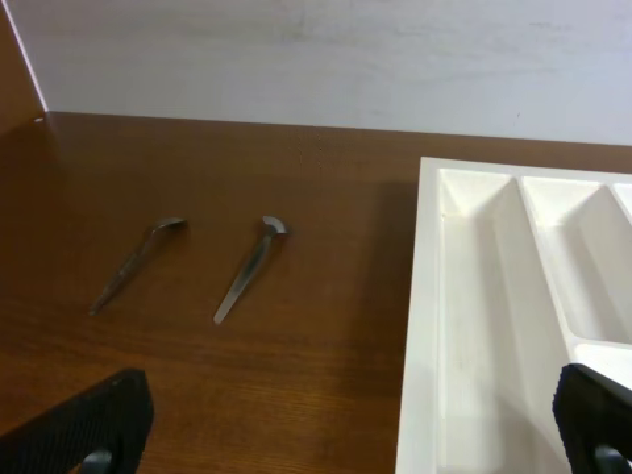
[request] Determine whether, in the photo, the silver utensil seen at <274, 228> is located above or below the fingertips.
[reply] Above.
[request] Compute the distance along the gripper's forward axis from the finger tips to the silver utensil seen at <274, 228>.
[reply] About 30.3 cm.
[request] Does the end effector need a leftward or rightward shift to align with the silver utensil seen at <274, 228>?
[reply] Left.
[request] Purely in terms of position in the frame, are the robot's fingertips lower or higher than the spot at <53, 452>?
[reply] Higher.
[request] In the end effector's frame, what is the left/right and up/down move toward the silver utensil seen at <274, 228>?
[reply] Left: 8.0 cm and down: 10.1 cm.
